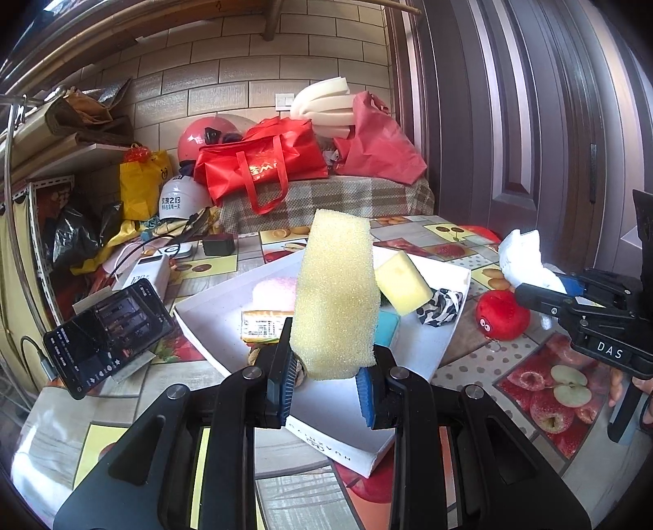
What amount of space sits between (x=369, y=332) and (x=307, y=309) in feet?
0.07

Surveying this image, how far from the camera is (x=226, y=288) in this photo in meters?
0.30

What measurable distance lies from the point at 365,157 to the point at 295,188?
0.832 ft

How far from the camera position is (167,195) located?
2.412 ft

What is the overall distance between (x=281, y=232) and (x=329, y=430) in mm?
522

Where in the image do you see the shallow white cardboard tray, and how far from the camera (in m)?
[420, 354], 0.223 m

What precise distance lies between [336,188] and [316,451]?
74.1 centimetres

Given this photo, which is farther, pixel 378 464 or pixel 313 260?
pixel 378 464

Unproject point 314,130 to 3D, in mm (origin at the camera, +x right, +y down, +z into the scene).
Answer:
(-30, -497, 820)

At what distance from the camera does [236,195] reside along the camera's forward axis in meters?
0.71

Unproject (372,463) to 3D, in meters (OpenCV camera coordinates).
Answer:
(0.026, 0.107, 0.103)

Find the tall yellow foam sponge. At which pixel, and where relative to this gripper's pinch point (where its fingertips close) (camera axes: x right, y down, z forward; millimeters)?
(335, 294), offset (4, -26, -54)

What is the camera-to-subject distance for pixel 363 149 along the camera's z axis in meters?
0.75

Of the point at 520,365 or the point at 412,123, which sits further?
the point at 412,123

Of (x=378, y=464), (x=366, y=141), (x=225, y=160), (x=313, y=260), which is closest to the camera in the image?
(x=313, y=260)

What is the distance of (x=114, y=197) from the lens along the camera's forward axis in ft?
2.27

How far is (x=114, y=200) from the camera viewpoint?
701mm

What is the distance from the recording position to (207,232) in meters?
0.79

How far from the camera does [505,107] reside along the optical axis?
1.913ft
